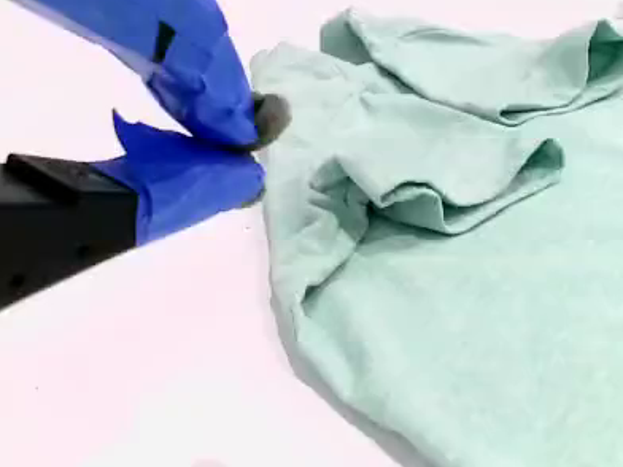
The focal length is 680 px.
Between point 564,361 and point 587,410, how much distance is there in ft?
0.049

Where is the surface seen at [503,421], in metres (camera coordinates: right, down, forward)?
(0.039, 0.042, 0.144)

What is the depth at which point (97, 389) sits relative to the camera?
177 mm

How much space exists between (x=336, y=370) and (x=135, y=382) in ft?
0.167

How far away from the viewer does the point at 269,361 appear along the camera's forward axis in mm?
175

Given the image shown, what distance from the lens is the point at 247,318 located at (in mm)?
193

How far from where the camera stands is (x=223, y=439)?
0.155 meters

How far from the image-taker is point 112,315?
206 mm

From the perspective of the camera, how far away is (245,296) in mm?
202

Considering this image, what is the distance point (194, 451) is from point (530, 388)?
7.3 centimetres

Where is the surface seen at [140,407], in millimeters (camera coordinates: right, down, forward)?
(-40, 45, 169)

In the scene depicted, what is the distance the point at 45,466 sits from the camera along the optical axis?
157 millimetres

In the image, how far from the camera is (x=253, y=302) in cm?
19.9

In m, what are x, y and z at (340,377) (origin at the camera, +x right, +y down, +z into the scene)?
(0.007, 0.037, 0.164)

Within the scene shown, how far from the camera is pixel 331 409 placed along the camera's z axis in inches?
6.21

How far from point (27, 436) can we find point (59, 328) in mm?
44

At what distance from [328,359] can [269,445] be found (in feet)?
0.089
